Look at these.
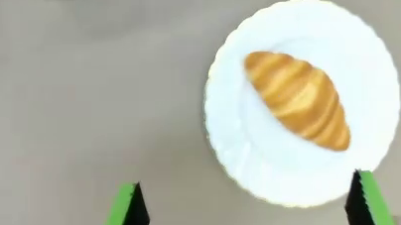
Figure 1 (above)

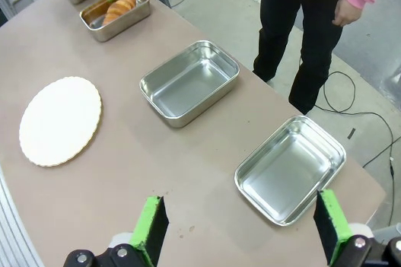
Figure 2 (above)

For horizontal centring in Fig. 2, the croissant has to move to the right.
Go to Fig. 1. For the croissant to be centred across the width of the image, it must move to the left.
